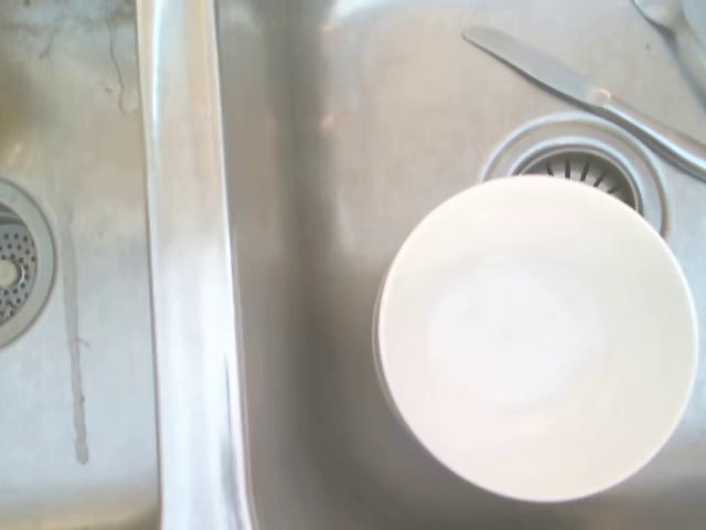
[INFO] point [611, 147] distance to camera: 431 mm
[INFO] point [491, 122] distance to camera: 434 mm
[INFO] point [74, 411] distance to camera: 428 mm
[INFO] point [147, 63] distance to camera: 238 mm
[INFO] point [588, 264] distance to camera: 339 mm
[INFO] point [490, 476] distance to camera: 319 mm
